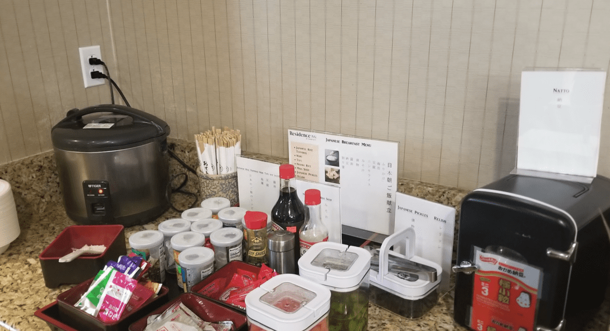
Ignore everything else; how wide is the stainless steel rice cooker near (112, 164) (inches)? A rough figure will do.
Just about 11 inches.

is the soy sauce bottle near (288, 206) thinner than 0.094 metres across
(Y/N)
Y

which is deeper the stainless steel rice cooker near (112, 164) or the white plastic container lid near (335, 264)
The stainless steel rice cooker is further away.

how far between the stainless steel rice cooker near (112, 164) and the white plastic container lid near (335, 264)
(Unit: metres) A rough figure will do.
Roughly 0.60 metres in a straight line.

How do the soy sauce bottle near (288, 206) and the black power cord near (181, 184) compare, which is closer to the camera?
The soy sauce bottle is in front.

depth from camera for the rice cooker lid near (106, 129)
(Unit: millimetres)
Approximately 1660 millimetres.

